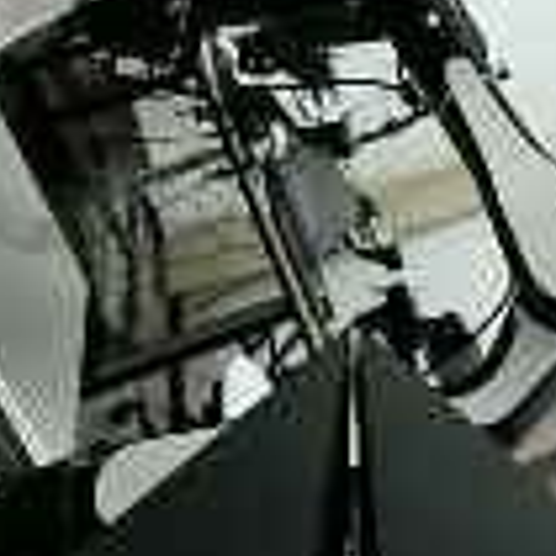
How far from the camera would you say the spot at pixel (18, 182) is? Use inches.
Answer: 46.1 in, roughly.
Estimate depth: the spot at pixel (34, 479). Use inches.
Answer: Somewhere near 29.2 in.
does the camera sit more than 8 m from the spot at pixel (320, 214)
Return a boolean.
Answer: false
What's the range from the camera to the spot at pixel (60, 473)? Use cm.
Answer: 73.2 cm.
